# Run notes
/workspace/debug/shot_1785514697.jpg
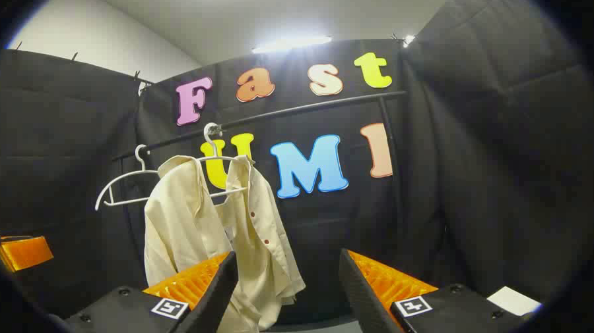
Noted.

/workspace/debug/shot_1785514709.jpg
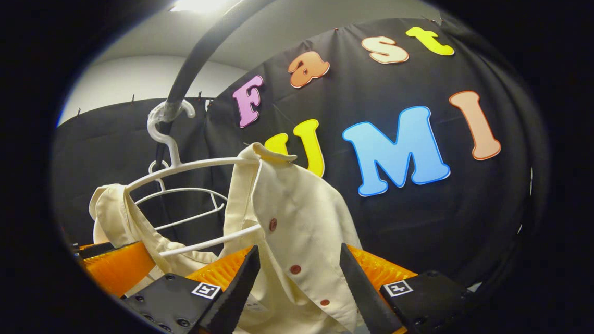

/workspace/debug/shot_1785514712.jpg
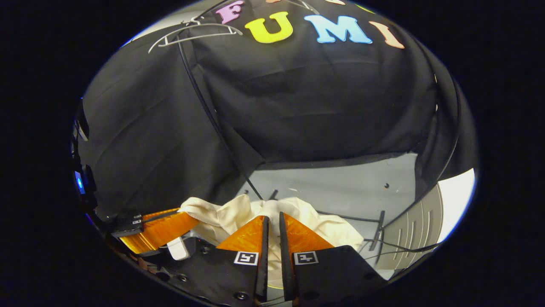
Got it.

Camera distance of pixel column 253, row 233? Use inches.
4.0in

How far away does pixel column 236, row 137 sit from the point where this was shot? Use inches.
44.9in

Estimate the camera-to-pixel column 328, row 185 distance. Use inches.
33.8in

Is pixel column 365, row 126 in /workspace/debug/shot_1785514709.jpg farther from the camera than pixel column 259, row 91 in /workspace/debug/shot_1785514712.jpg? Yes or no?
no

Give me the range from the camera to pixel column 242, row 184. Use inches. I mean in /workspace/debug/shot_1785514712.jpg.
46.0in

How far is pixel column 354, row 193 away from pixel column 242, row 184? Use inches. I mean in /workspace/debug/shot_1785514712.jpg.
35.8in

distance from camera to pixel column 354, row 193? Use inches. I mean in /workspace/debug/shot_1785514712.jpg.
28.6in

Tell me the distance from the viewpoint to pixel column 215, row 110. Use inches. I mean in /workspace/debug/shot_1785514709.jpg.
41.5in

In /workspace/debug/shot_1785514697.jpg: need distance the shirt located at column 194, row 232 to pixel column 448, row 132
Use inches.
44.3in

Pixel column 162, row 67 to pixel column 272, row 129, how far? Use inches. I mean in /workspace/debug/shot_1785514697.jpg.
85.5in

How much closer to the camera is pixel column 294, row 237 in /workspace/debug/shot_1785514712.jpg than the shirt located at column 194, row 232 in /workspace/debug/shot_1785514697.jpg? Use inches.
11.1in

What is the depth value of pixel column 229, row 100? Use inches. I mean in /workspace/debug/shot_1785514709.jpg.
39.9in

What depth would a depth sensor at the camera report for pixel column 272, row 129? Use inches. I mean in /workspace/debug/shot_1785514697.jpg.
42.5in

